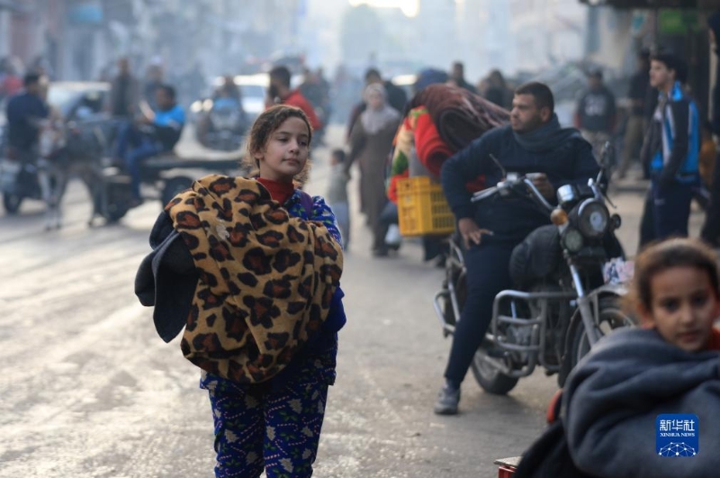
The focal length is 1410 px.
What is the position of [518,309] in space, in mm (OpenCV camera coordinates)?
(787, 348, 6977)

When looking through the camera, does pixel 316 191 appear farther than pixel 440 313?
Yes

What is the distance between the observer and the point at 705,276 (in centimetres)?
301

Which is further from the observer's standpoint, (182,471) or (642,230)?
(642,230)

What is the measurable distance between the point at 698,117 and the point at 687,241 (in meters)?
7.08

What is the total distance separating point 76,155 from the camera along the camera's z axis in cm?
1723

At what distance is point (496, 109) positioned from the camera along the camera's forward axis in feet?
25.8

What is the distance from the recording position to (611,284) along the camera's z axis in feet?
20.4

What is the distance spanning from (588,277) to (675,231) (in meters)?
3.70

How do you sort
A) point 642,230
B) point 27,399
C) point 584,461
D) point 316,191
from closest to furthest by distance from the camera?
point 584,461 → point 27,399 → point 642,230 → point 316,191

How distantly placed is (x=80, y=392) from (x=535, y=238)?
2650 mm

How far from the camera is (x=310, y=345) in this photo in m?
4.10

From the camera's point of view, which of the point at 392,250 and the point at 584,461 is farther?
the point at 392,250

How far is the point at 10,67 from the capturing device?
3294 cm

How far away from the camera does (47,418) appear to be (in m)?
6.93

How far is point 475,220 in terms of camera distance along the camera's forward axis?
281 inches

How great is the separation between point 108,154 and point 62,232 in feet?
21.3

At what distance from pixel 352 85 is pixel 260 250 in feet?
171

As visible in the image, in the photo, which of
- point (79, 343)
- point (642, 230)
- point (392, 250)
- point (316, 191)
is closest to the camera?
point (79, 343)

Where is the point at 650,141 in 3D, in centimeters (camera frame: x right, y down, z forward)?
(209, -70, 1013)

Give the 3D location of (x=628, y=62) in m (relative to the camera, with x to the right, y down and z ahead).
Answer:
(6.51, -4.28, 34.16)

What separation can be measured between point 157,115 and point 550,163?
38.2ft

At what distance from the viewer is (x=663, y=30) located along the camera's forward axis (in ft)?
60.8
